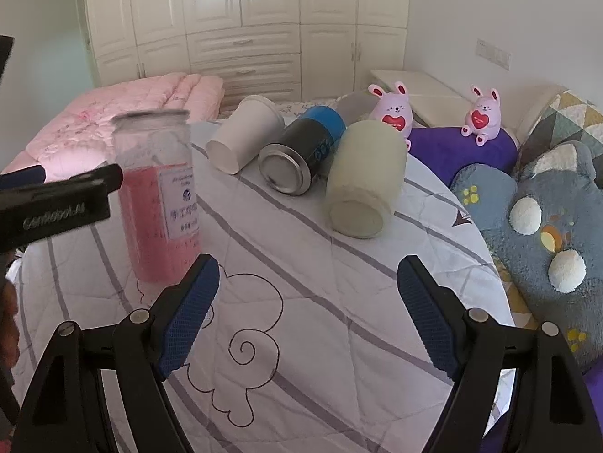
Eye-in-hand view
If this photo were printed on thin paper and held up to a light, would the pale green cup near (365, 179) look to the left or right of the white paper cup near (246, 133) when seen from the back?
left
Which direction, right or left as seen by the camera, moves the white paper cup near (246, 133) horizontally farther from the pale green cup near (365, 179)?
left
